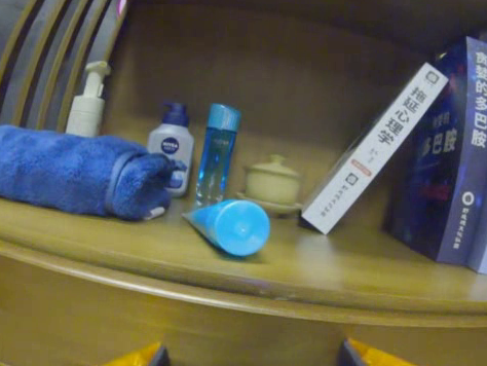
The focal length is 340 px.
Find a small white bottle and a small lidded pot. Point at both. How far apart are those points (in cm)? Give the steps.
Small white bottle: at (173, 143), depth ≈ 39.6 cm
Small lidded pot: at (272, 181), depth ≈ 37.6 cm
Difference in the image plane ≈ 13.4 cm
Depth difference = 39.6 - 37.6 = 2.0 cm
Straight-line distance = sqrt(difference in the image plane^2 + depth difference^2) = sqrt(13.4^2 + 2.0^2) = 13.5 cm
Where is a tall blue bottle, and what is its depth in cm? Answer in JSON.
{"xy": [218, 151], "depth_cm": 38.9}
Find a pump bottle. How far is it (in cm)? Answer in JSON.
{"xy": [88, 105], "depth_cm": 35.7}
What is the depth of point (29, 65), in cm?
24.7
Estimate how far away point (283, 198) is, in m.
0.38
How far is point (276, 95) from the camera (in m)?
0.45
